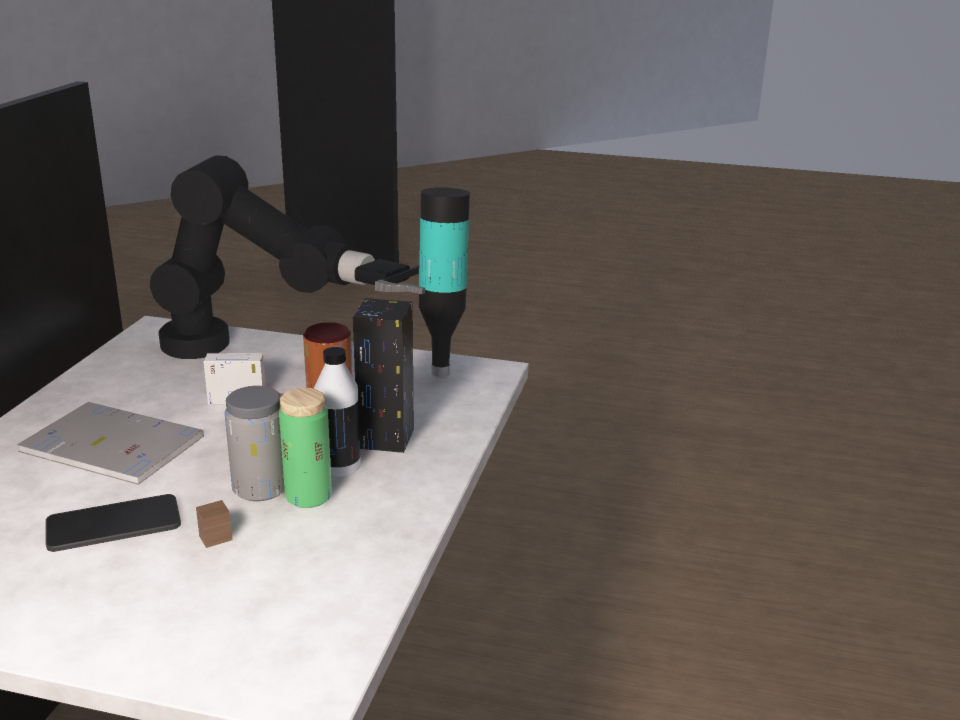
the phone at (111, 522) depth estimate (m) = 1.3
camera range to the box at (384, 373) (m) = 1.4
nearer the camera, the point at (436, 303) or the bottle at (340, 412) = bottle at (340, 412)
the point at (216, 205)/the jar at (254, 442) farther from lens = point at (216, 205)
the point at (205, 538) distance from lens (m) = 1.3
